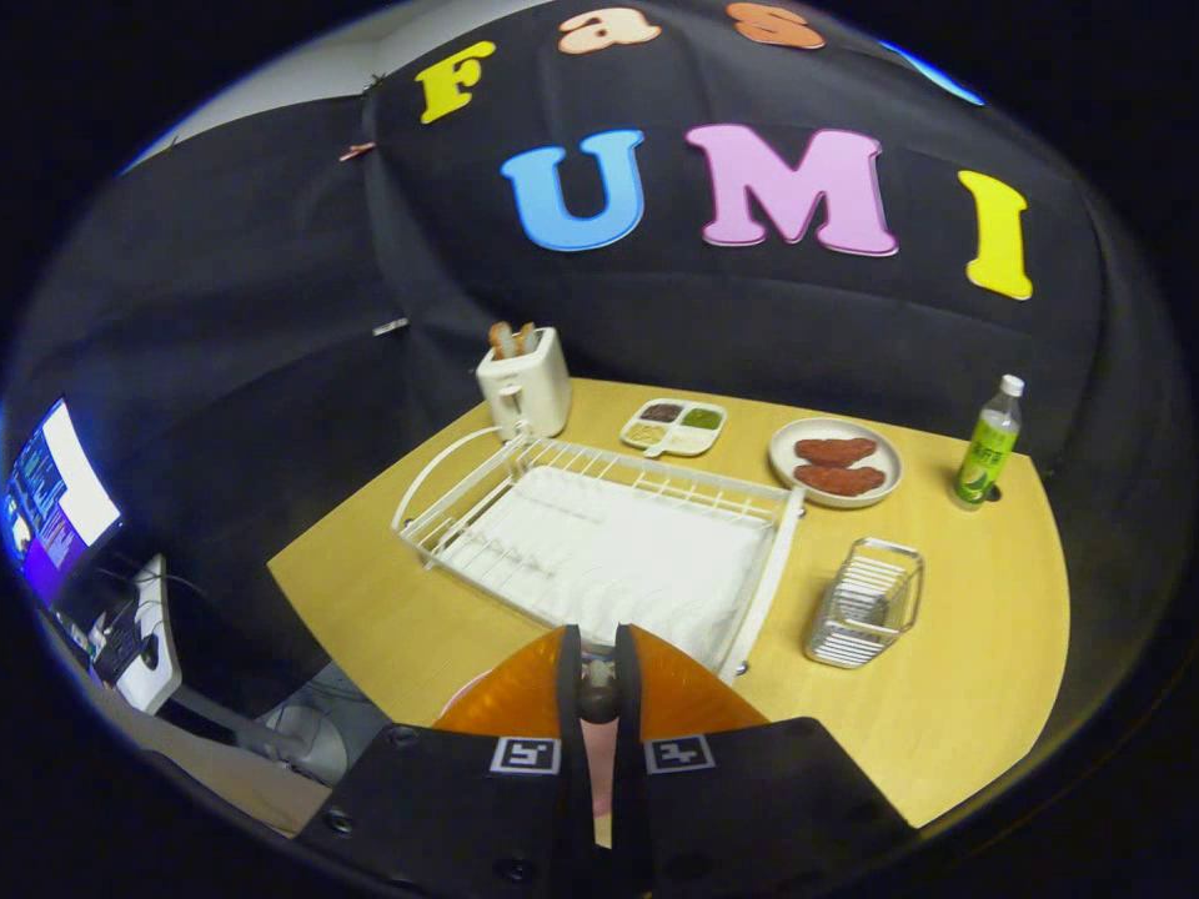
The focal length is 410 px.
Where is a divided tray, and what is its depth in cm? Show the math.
Pixel: (673, 426)
Edges: (623, 428), (722, 428)
Size in the image = 722 − 623 = 99 px
Actual size ≈ 16.2 cm
Depth = focal length × actual size ÷ size in the image = 410 × 16.2 ÷ 99 = 67.1 cm
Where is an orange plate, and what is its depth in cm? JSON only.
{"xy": [530, 699], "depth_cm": 8.8}
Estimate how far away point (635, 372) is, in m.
0.881
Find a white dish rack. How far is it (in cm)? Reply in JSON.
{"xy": [605, 538], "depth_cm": 47.3}
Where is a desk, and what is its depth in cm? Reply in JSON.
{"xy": [392, 612], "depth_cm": 41.6}
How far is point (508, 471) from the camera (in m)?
0.614
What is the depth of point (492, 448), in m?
0.713
